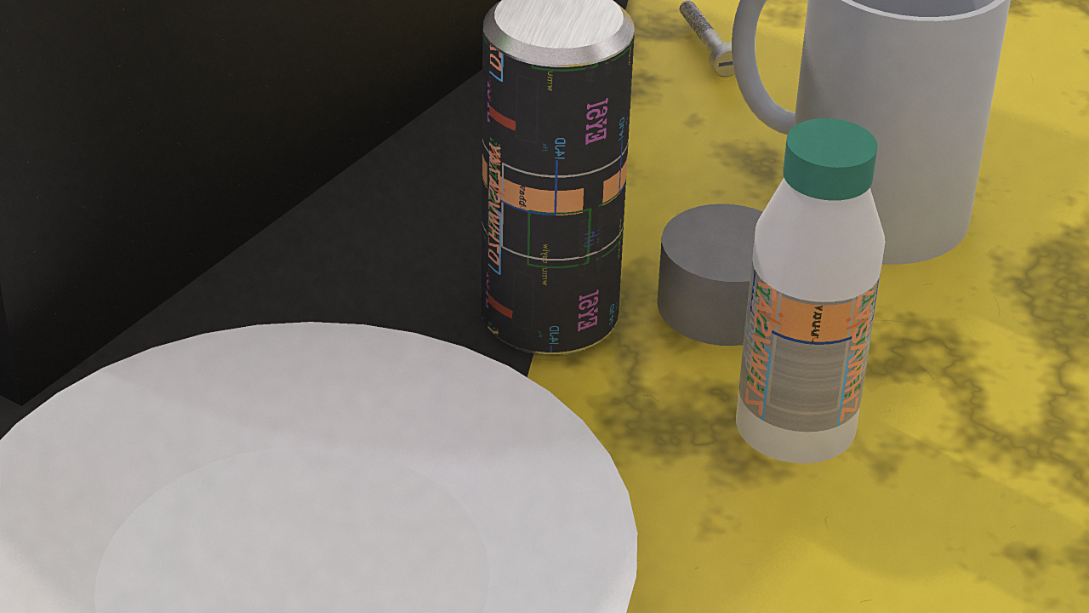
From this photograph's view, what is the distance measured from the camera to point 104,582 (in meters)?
0.665

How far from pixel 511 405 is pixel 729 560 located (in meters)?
0.095

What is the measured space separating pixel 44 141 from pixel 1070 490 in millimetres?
380

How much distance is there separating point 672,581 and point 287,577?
0.128 m

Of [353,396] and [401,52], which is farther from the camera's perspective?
[401,52]

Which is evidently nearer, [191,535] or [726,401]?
[191,535]

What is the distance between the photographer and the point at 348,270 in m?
0.811

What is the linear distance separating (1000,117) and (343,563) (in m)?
0.403

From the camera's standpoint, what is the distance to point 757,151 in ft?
2.919

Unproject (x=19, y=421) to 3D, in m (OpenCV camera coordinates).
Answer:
(-0.181, 0.040, 0.699)

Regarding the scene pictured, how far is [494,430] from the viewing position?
0.714 metres

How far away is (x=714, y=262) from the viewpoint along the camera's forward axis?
771 mm

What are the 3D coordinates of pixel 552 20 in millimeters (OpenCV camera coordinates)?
(3, -99, 704)

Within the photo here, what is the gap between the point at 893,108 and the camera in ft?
2.562

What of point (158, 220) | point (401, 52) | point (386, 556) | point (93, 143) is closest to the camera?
point (386, 556)

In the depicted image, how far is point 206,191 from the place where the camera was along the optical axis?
2.589ft

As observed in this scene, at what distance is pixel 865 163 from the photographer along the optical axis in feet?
2.173

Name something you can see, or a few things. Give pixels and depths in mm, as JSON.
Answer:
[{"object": "bottle", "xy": [812, 297], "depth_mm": 683}, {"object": "bolt", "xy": [709, 40], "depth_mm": 945}]
